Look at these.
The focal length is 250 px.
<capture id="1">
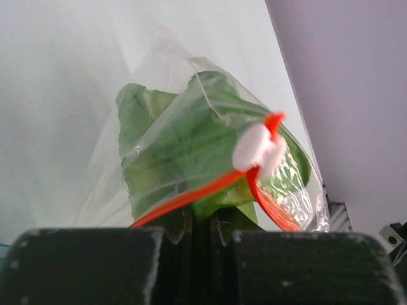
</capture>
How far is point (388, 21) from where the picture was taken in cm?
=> 53.1 centimeters
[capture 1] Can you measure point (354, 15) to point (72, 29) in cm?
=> 59.5 centimeters
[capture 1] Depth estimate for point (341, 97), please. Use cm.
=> 64.7 centimeters
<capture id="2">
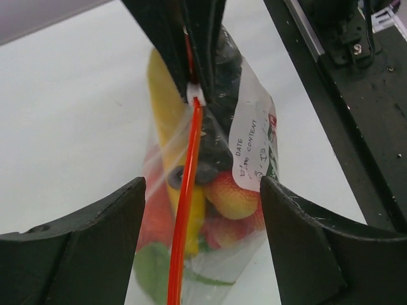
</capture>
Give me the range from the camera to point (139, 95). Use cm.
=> 44.0 centimeters
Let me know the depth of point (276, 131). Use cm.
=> 36.5 centimeters
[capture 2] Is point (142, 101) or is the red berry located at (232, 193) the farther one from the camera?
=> Point (142, 101)
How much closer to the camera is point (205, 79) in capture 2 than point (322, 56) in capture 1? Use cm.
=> 50.5 centimeters
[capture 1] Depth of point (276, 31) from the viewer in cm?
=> 71.6 centimeters
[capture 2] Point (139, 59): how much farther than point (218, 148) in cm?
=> 28.2 centimeters
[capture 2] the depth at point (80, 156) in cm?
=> 42.5 centimeters
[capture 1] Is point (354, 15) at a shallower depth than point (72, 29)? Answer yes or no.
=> No
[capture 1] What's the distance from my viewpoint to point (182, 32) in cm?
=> 45.7 centimeters
